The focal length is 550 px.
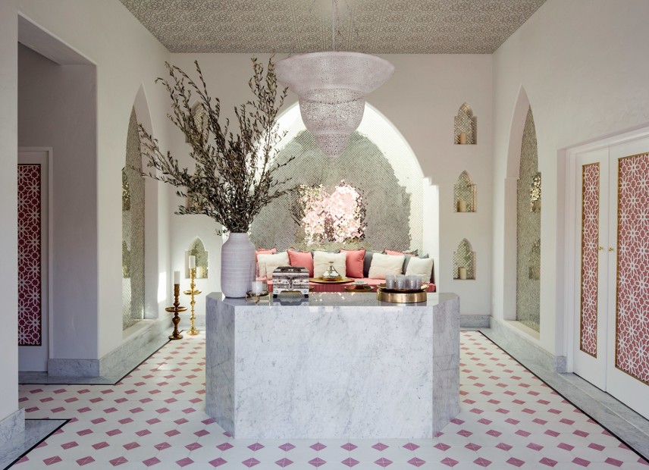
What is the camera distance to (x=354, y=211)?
8.66 metres

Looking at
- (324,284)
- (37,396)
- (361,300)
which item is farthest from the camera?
(324,284)

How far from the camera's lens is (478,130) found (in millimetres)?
7367

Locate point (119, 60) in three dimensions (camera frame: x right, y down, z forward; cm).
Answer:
(-208, -177, 561)

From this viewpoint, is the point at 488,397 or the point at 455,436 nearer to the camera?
the point at 455,436

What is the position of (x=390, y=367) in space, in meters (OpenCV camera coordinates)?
(0.43, 0.87, 3.63)

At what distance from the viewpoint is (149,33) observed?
6.53 metres

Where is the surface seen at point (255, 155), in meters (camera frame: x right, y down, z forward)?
(-0.48, -0.56, 3.87)

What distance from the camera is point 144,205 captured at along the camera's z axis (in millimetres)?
6855

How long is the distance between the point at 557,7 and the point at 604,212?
2.07 meters

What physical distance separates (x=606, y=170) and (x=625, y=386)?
1733 millimetres

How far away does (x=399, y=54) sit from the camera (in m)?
7.36

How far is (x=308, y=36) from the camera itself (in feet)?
21.6

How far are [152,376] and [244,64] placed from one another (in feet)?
13.9

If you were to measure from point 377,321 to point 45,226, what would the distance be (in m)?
3.34

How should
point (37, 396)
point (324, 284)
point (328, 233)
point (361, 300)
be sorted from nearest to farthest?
point (361, 300) → point (37, 396) → point (324, 284) → point (328, 233)

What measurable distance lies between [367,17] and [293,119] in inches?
109

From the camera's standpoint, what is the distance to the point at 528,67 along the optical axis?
19.8ft

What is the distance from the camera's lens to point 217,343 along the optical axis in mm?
3842

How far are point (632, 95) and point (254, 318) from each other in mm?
3088

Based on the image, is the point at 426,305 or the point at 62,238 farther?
the point at 62,238

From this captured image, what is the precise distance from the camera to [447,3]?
555cm

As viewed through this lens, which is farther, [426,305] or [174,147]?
[174,147]
